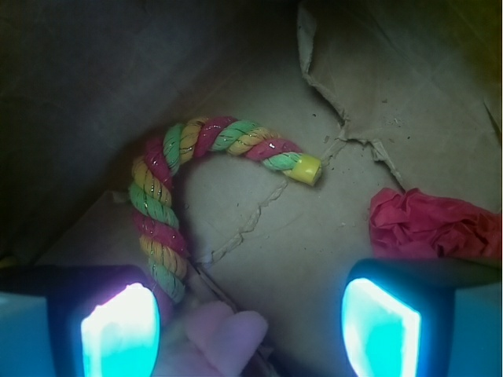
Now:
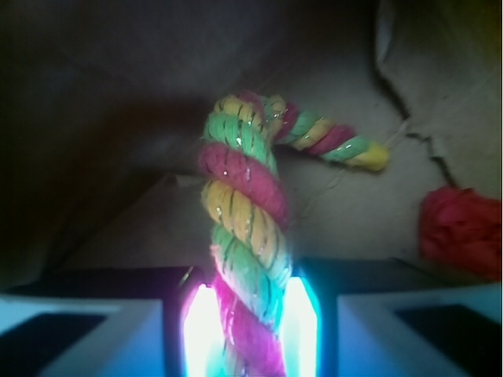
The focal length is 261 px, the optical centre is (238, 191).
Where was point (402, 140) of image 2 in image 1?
[344, 147]
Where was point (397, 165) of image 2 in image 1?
[340, 172]
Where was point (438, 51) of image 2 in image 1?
[374, 56]
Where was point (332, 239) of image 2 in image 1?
[279, 252]
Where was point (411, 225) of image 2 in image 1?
[360, 232]
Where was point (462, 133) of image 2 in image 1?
[407, 135]
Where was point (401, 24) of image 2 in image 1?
[331, 34]
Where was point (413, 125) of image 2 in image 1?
[351, 130]
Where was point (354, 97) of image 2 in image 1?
[291, 109]
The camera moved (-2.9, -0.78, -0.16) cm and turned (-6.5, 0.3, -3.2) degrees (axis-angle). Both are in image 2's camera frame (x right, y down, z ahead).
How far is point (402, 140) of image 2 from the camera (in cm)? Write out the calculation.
In image 1: (344, 147)
Lens distortion: too large to triangulate
Depth by eye ≈ 12.4 cm
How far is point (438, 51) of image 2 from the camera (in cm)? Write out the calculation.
In image 1: (374, 56)
Lens distortion: too large to triangulate
Depth by eye ≈ 12.0 cm
